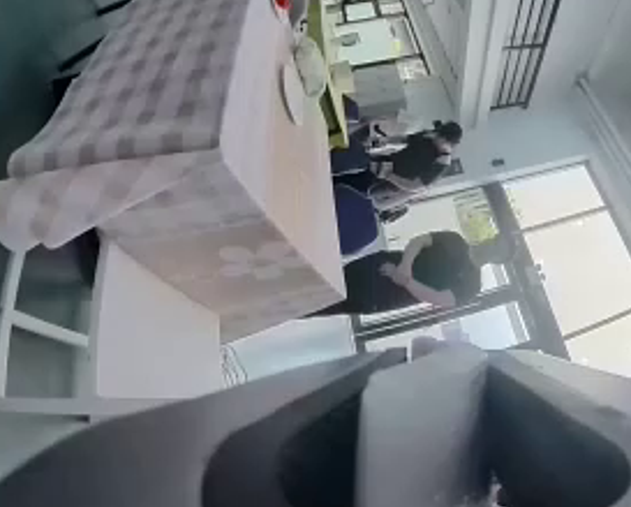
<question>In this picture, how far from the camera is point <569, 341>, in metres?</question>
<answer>3.77</answer>
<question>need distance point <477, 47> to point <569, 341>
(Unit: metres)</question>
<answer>4.10</answer>
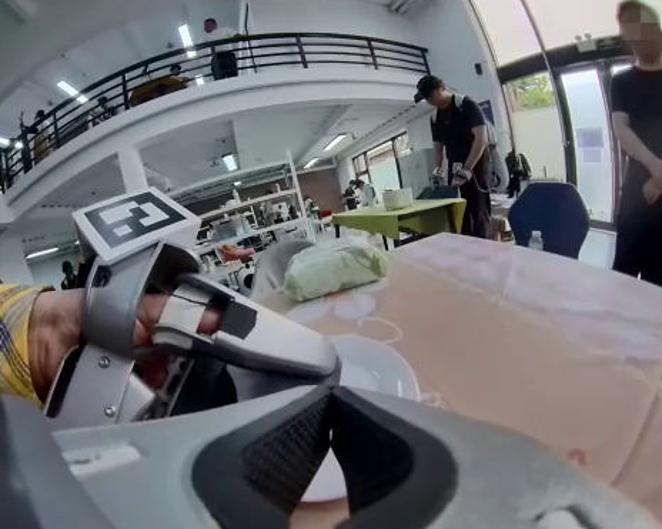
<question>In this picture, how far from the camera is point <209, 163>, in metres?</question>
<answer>3.56</answer>
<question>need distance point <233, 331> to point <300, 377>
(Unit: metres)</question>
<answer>0.05</answer>
